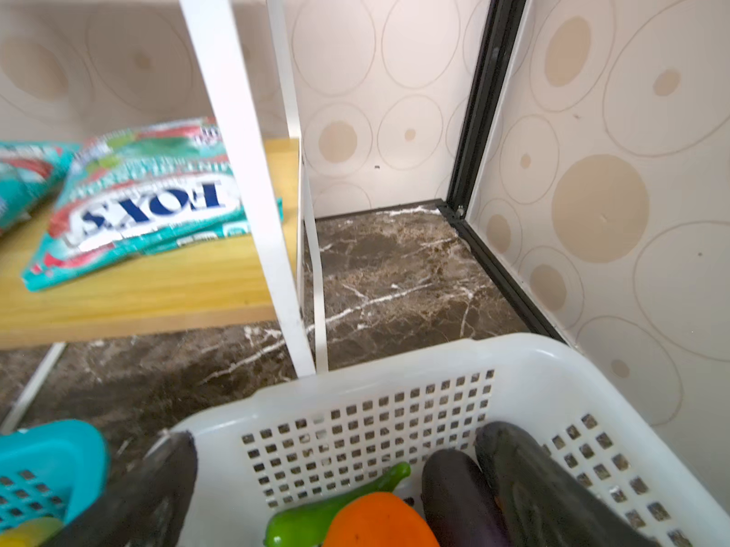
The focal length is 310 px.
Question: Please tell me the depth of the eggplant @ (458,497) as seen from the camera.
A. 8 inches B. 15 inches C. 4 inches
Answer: A

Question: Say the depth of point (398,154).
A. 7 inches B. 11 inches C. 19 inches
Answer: C

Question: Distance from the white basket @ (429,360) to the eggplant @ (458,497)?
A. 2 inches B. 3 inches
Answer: B

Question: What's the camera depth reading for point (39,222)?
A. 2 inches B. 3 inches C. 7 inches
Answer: C

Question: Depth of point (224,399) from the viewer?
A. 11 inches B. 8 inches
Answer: A

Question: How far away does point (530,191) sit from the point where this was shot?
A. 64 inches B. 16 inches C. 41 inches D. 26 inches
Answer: B

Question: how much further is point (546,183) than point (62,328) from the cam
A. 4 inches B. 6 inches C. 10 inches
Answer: C

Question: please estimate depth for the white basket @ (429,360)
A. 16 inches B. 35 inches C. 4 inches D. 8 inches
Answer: D

